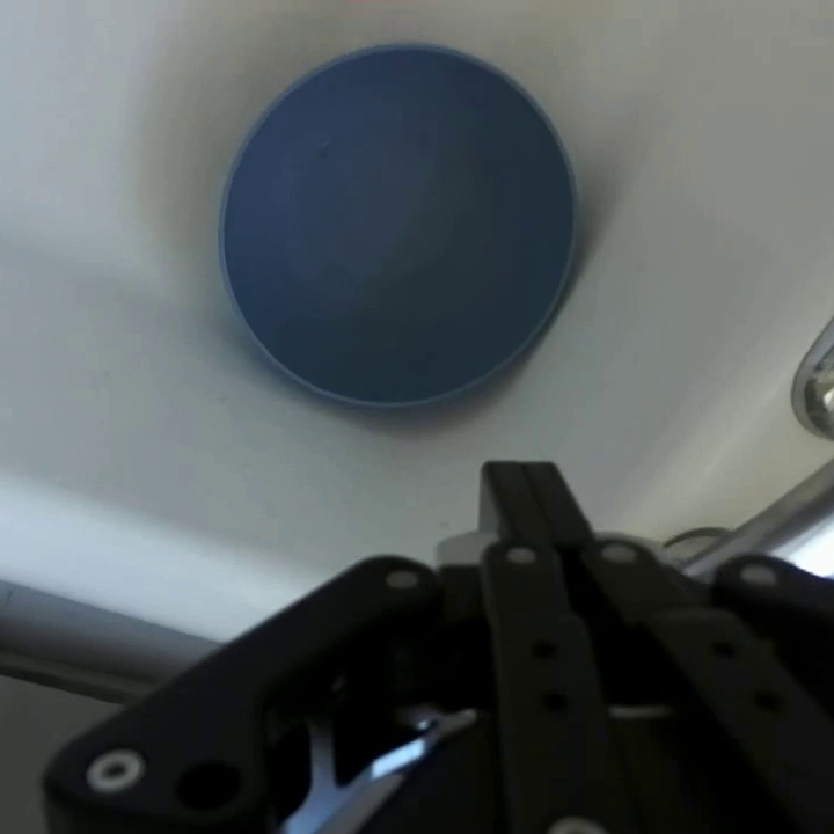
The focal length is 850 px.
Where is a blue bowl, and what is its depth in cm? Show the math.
Location: (396, 218)
Edge pixels: (397, 45), (397, 405)
Size in pixels = 405 - 45 = 360 px
Real size ≈ 17.3 cm
Distance = focal length · real size / size in pixels = 850 · 17.3 / 360 = 40.8 cm
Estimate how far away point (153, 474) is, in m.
0.344
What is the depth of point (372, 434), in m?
0.453
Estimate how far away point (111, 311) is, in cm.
41.8
